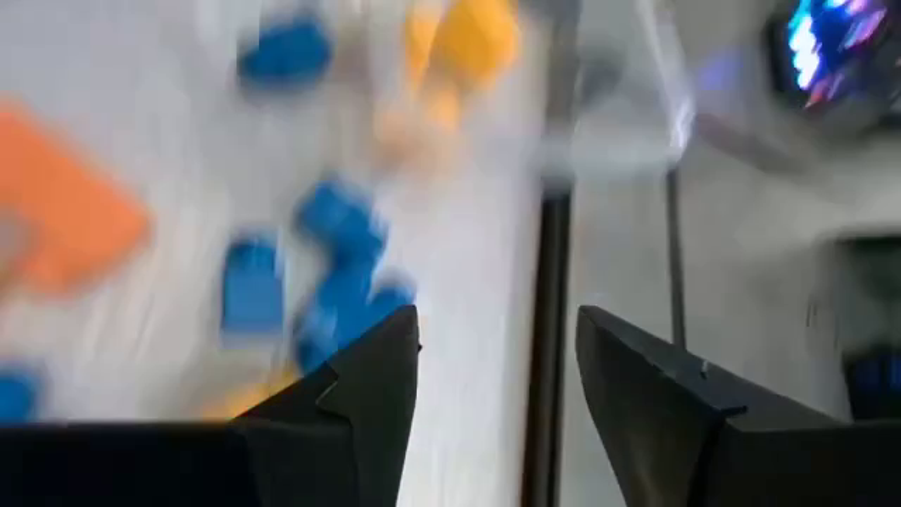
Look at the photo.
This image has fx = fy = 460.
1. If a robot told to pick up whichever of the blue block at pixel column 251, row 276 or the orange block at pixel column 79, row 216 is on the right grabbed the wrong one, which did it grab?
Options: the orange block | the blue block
the orange block
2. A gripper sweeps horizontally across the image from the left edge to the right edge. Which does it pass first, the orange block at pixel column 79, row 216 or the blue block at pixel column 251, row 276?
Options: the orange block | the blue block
the orange block
